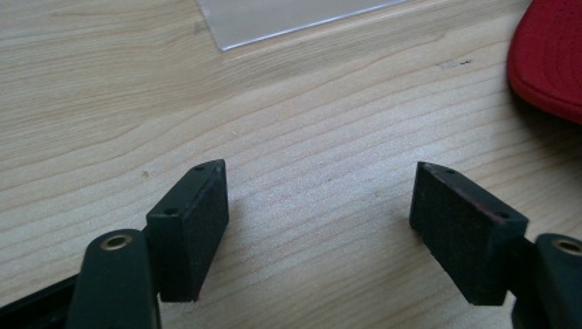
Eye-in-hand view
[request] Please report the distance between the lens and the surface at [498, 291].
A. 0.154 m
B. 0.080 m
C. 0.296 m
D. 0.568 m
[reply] B
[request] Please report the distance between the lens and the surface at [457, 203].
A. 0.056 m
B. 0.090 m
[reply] B
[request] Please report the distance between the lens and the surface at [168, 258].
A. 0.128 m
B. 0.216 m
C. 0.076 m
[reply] C
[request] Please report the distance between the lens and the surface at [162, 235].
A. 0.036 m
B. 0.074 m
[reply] B
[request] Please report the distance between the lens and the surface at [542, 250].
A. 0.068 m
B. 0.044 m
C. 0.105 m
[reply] A
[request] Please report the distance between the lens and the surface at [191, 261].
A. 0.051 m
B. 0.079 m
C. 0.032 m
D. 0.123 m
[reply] B
